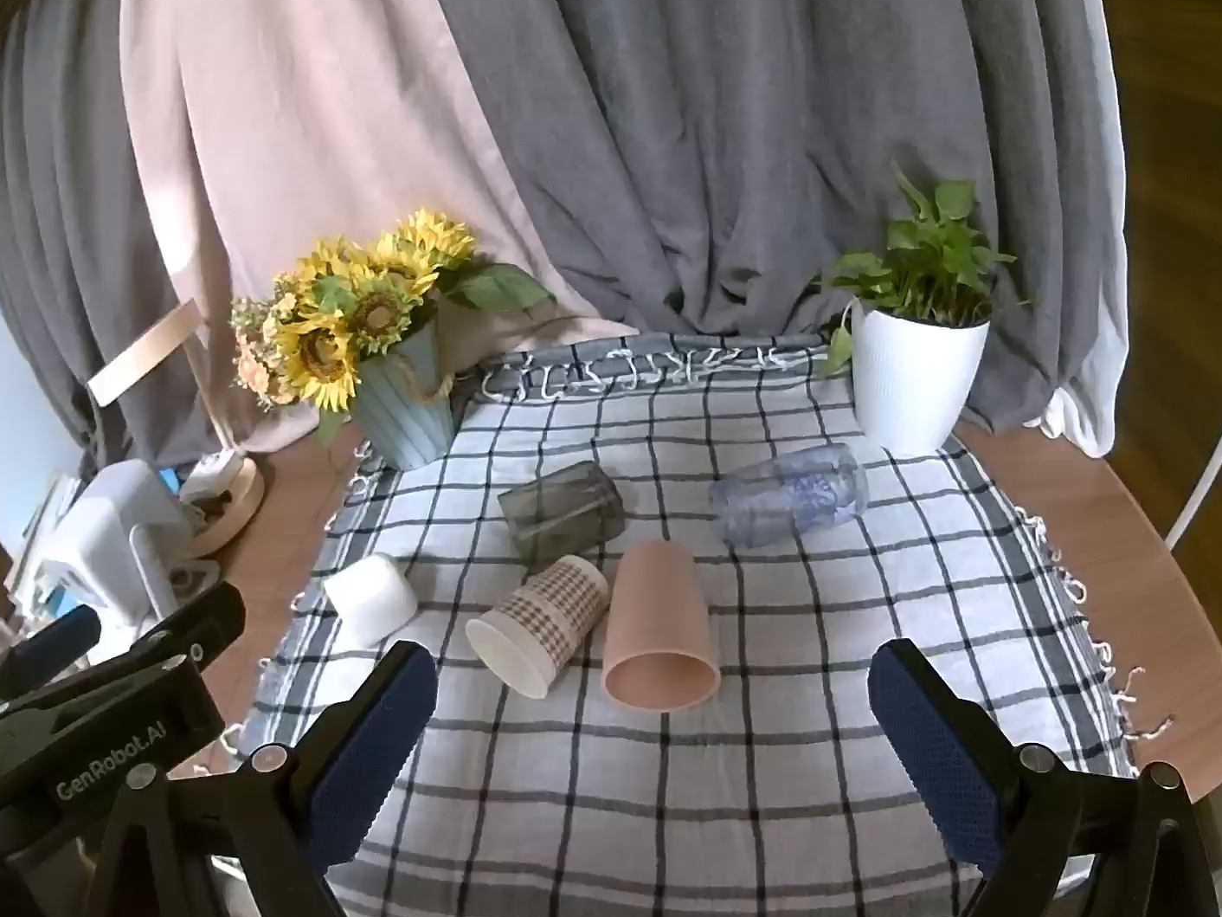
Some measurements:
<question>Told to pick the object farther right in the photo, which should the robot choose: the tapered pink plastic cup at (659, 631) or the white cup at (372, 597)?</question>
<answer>The tapered pink plastic cup</answer>
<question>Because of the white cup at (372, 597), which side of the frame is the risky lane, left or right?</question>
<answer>Left</answer>
